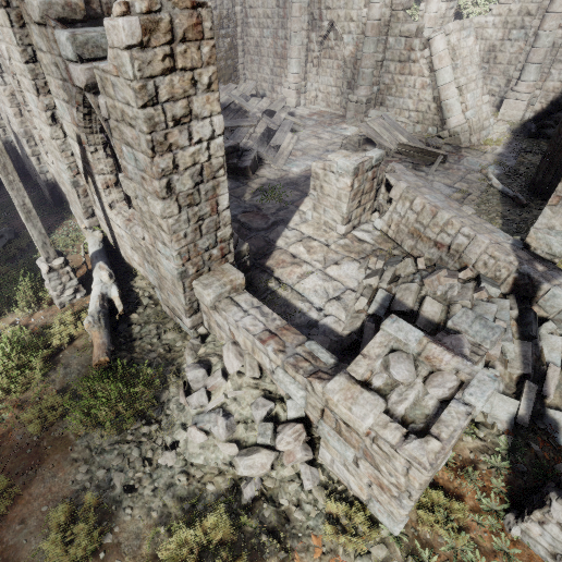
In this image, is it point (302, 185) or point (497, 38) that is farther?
point (497, 38)

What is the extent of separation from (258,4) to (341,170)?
16.9 metres

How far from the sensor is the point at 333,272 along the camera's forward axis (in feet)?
28.5

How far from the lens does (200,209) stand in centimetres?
587

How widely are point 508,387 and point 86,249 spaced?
35.6 feet

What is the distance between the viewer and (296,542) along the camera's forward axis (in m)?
4.68

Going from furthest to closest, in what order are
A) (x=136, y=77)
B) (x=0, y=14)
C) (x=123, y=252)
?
(x=123, y=252)
(x=0, y=14)
(x=136, y=77)

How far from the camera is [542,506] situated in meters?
4.43

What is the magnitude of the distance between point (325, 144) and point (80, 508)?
14.8 m

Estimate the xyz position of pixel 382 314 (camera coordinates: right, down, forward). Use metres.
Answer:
(2.03, 0.65, 7.25)

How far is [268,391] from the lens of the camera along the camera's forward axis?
5936mm

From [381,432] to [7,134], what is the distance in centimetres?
1948

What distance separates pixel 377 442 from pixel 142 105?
5.00m

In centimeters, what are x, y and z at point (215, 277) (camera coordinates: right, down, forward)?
(-129, -8, 665)

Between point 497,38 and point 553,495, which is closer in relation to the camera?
point 553,495

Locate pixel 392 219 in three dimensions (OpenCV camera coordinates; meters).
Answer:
(2.89, -1.63, 9.30)

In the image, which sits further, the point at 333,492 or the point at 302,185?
the point at 302,185

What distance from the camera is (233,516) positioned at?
479 centimetres

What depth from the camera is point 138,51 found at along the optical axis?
4.03m

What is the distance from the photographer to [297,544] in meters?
4.67

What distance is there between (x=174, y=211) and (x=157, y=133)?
4.12 feet

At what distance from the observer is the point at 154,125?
460cm

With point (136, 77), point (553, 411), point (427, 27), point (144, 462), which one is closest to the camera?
point (136, 77)
